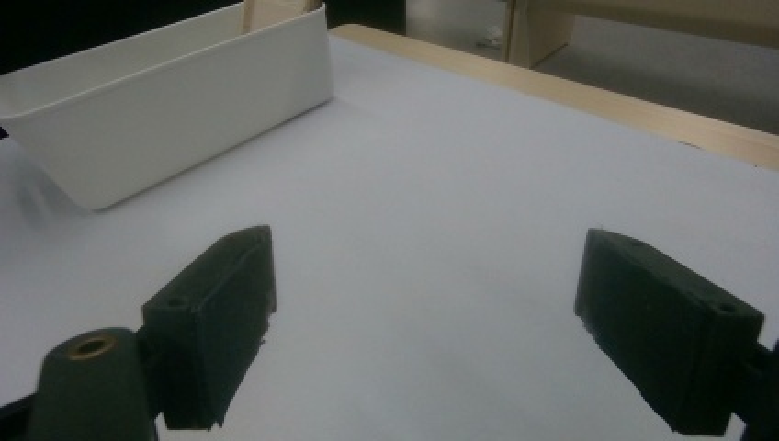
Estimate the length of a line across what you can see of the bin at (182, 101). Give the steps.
Physical size ≈ 25.5 cm
Edge pixels: (25, 149), (327, 57)
Size in pixels = √((327 − 25)² + (149 − 57)²) = 316 px
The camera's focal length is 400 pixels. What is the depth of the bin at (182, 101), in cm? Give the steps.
Distance = focal length × physical size / size in pixels = 400 × 25.5 / 316 = 32.3 cm
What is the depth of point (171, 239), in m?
0.301
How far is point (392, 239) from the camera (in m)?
0.283
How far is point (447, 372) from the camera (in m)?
0.212
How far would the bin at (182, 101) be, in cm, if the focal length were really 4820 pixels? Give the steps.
Distance = focal length × physical size / size in pixels = 4820 × 25.5 / 316 = 389.0 cm
